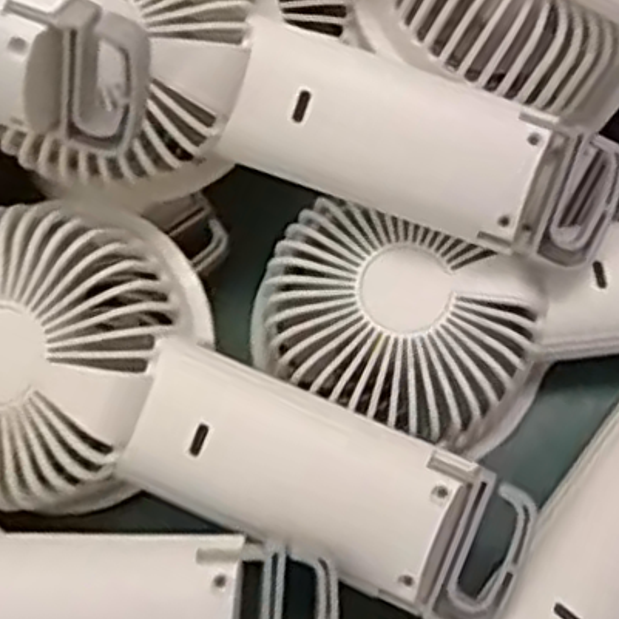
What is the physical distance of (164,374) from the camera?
0.26m

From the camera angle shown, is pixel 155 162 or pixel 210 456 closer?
pixel 210 456

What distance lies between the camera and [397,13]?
28.2 centimetres

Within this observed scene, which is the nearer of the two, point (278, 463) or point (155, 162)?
point (278, 463)

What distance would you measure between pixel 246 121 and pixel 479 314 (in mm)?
83

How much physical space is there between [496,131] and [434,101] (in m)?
0.02

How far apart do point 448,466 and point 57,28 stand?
14.1cm

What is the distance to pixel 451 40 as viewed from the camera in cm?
27.4

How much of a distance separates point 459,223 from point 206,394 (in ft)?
0.27

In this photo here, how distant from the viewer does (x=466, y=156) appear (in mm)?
262

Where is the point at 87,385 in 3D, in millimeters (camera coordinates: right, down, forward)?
(-57, 19, 261)

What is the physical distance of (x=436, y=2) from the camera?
0.901 feet

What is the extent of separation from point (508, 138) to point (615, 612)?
0.12 m

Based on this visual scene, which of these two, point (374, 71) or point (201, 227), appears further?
point (201, 227)

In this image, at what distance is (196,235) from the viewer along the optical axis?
12.09 inches

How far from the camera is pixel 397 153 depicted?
0.26 metres

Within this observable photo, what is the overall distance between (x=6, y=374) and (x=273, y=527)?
0.260 ft

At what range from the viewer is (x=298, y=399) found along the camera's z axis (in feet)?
0.87

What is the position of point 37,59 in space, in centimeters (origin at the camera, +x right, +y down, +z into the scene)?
(-6.2, -5.7, 22.6)

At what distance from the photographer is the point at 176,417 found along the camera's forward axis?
0.854 feet

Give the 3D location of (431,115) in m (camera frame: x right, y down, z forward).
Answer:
(0.033, -0.052, 0.262)
